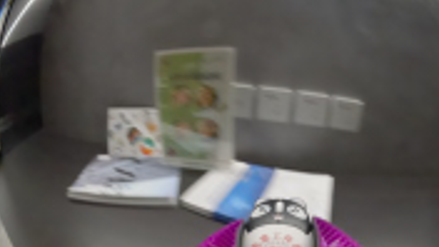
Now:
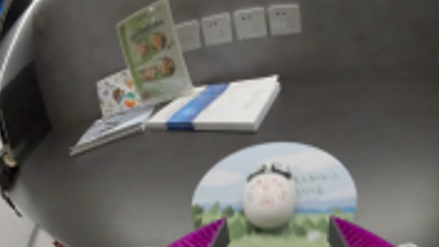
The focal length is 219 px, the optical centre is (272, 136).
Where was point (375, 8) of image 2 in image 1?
[424, 117]
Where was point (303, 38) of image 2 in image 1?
[359, 137]
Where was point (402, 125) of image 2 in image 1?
[437, 245]
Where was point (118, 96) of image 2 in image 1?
[133, 136]
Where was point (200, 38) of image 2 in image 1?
[252, 108]
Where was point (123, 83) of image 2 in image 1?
[143, 124]
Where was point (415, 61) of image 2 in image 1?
out of view
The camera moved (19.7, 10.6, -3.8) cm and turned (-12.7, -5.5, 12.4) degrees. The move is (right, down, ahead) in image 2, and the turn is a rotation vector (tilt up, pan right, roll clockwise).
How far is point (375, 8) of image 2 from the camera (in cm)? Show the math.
Match in image 1: (424, 117)
Lens distortion: too large to triangulate
Depth ≈ 54.5 cm
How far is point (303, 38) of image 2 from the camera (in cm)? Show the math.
Match in image 1: (359, 137)
Lens distortion: too large to triangulate
Depth ≈ 61.2 cm
